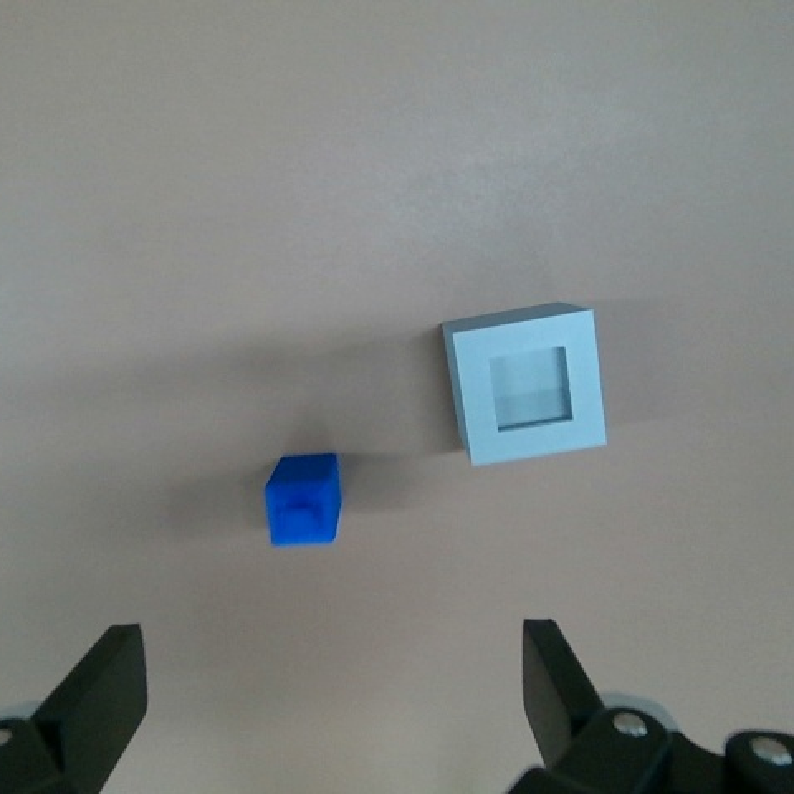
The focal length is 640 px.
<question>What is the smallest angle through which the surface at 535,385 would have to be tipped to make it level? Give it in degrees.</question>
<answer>2°.</answer>
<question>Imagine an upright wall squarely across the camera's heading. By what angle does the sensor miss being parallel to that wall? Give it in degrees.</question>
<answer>78°.</answer>
